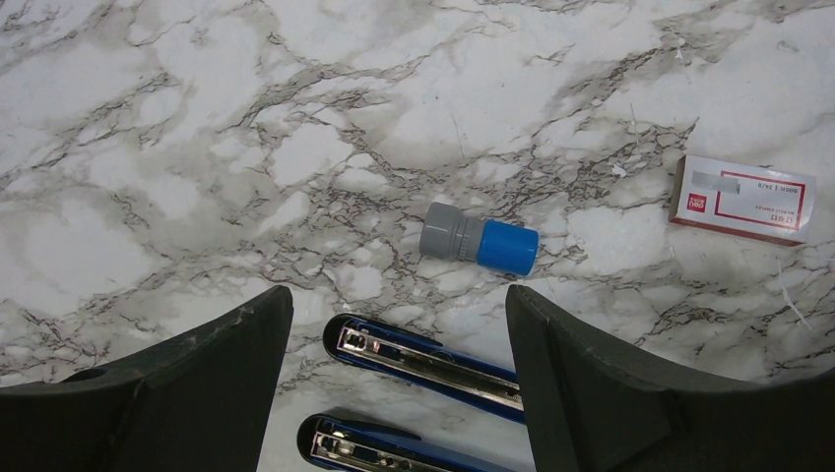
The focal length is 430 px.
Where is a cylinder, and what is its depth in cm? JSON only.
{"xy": [491, 243], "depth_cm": 23.8}
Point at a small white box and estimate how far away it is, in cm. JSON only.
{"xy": [735, 199], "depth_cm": 23.9}
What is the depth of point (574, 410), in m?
0.088
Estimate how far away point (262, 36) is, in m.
0.312
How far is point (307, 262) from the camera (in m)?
0.278
